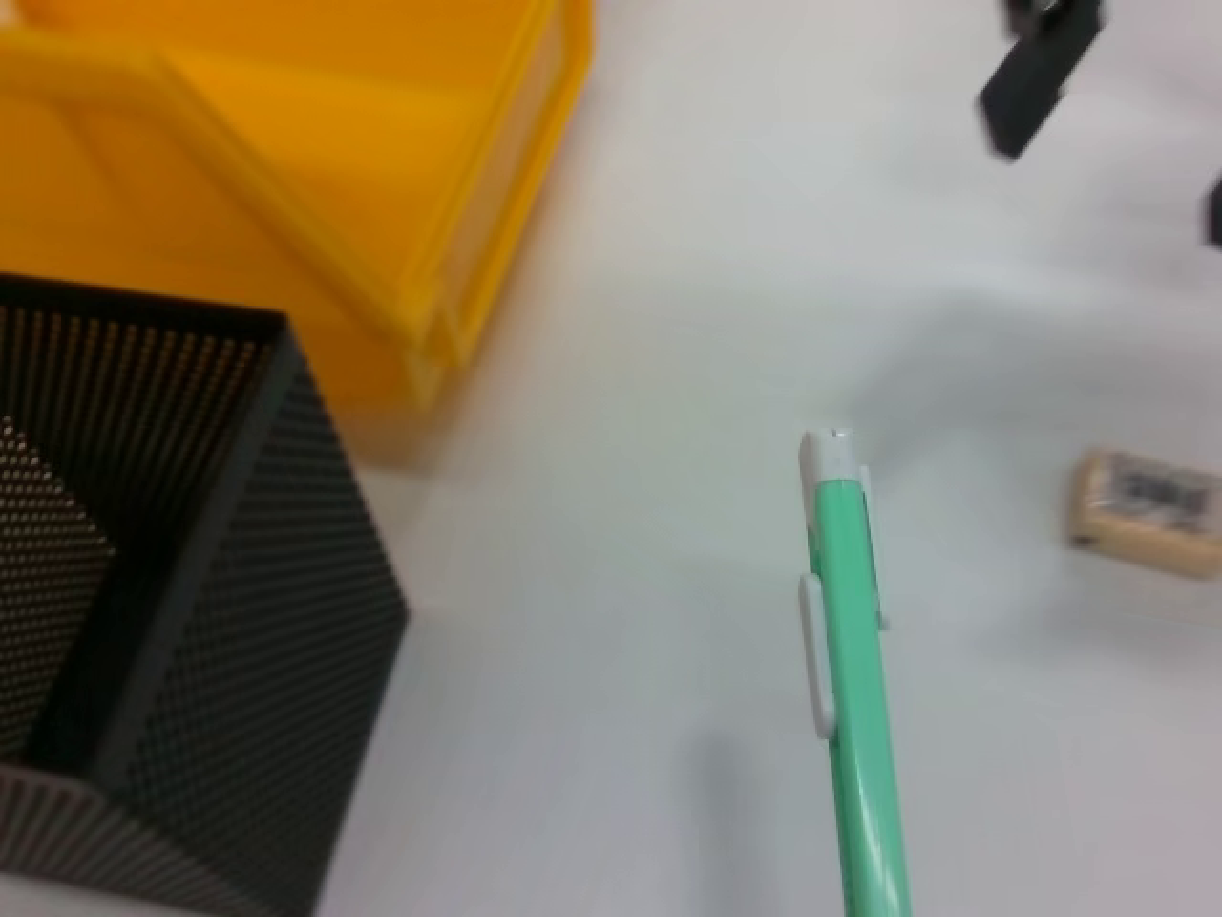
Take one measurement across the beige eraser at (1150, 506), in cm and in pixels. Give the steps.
Real span ≈ 2.4 cm
Endpoints: (1136, 565), (1162, 463)
Apparent span = √((1162 - 1136)² + (565 - 463)²) = 105 px
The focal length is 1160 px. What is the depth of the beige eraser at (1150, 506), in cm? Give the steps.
Distance = focal length × real span / apparent span = 1160 × 2.4 / 105 = 26.5 cm
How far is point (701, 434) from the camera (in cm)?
29.0
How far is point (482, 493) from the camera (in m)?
0.284
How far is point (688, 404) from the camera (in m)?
0.295
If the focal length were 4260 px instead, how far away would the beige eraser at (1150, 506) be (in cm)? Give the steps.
Distance = focal length × real span / apparent span = 4260 × 2.4 / 105 = 97.4 cm
